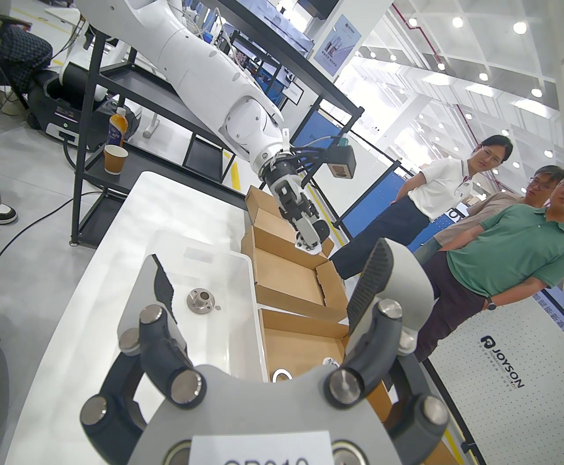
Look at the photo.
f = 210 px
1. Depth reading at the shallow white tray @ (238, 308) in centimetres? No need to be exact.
40 cm
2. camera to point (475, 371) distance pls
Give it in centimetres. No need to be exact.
133 cm
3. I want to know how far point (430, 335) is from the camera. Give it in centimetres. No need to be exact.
106 cm
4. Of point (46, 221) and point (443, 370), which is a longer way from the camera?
Point (443, 370)
